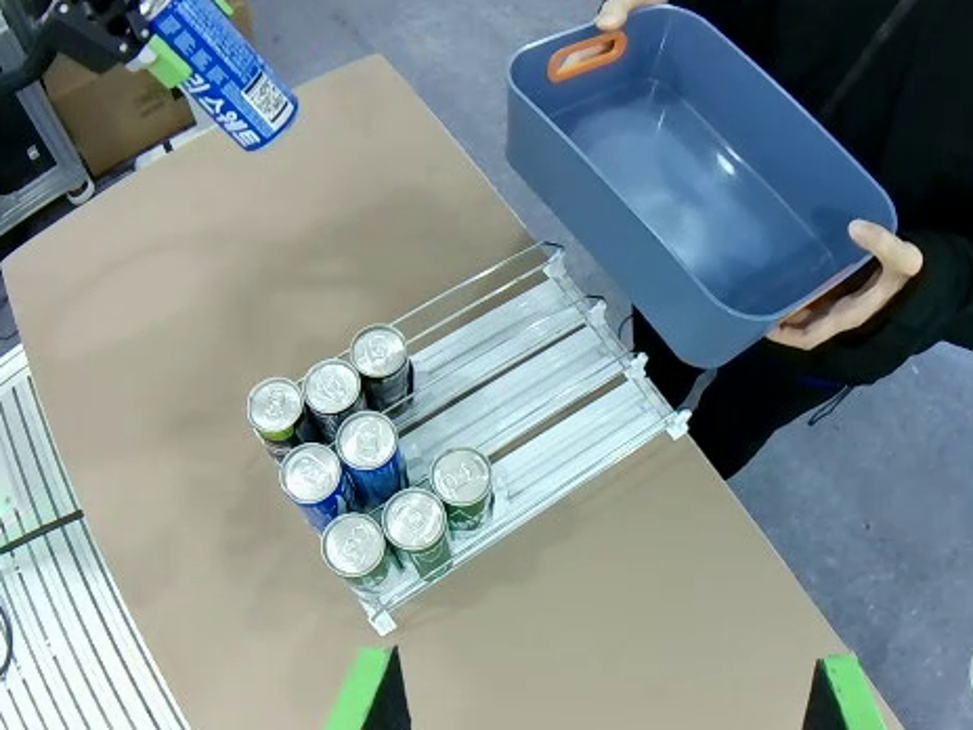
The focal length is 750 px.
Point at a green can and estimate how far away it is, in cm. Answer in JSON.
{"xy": [414, 514], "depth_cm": 59.3}
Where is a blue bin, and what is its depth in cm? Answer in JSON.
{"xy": [711, 198], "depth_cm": 60.9}
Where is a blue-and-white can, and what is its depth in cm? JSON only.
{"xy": [231, 82], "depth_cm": 39.6}
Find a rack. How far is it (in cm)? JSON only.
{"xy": [525, 376], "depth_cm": 79.3}
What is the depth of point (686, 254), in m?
0.593
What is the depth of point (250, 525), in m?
0.708
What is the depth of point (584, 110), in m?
0.611
